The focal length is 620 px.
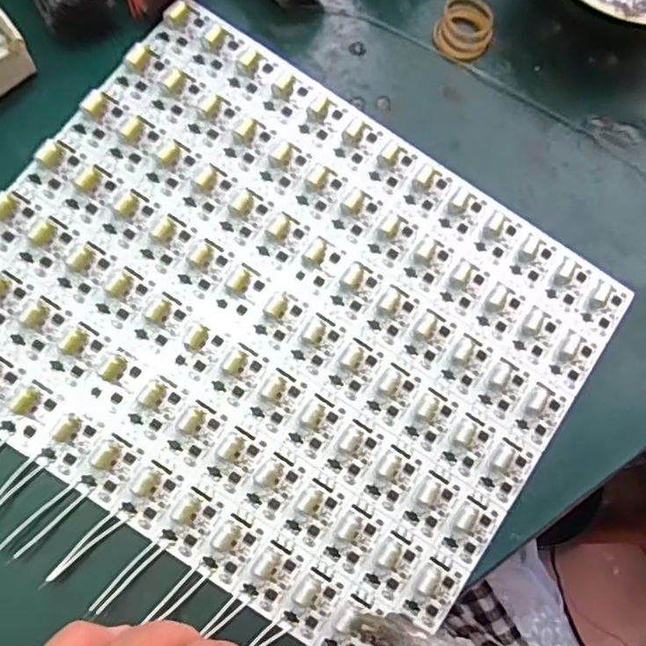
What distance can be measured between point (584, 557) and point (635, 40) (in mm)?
840

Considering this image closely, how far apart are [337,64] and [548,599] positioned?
382 millimetres

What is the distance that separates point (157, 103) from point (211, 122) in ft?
0.094

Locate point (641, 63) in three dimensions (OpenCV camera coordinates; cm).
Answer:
(18.5, -14.6, 38.2)

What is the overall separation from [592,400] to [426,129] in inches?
6.78

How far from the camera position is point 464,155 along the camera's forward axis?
357 millimetres

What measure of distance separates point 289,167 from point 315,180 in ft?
0.054

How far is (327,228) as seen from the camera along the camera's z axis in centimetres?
33.1

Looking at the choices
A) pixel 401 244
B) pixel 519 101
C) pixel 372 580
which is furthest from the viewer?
pixel 519 101

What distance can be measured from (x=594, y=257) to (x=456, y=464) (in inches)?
5.59

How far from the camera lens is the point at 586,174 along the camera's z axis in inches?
14.04

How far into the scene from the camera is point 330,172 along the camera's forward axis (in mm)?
341

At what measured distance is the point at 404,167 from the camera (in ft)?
1.136

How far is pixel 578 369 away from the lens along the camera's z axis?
0.314 meters

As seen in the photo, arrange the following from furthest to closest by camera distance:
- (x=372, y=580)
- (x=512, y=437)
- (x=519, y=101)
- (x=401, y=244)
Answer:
(x=519, y=101)
(x=401, y=244)
(x=512, y=437)
(x=372, y=580)

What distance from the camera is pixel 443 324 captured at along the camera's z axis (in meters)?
0.318

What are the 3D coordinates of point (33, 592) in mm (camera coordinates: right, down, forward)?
(-126, 118, 257)

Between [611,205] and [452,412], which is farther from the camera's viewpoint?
[611,205]

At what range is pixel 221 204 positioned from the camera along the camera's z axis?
0.330 meters

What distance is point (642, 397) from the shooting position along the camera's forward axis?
317mm

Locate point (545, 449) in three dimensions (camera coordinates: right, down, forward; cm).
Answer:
(11.2, 6.4, 29.8)

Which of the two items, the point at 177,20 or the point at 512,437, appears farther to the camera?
the point at 177,20

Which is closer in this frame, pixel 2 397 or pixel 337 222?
pixel 2 397
